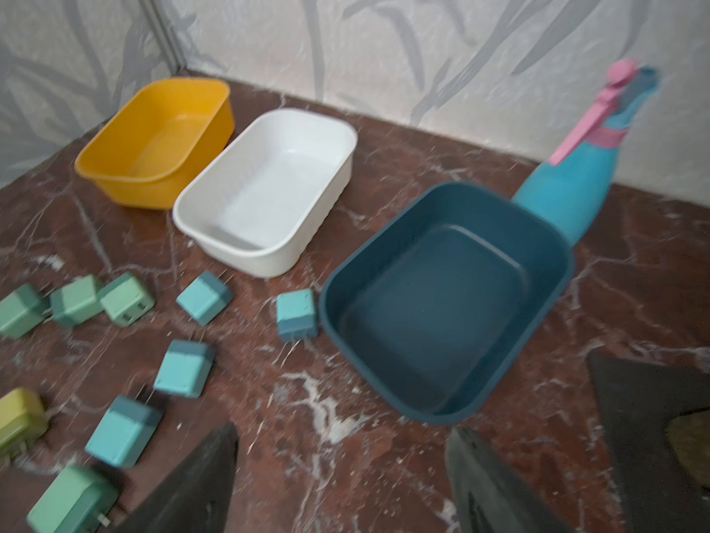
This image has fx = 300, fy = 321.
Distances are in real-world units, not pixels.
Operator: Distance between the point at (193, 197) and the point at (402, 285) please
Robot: Around 28.1 centimetres
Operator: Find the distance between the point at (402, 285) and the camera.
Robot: Around 35.9 centimetres
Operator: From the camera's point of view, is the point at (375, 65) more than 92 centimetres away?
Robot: Nope
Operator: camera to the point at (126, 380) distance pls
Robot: Around 30.6 centimetres
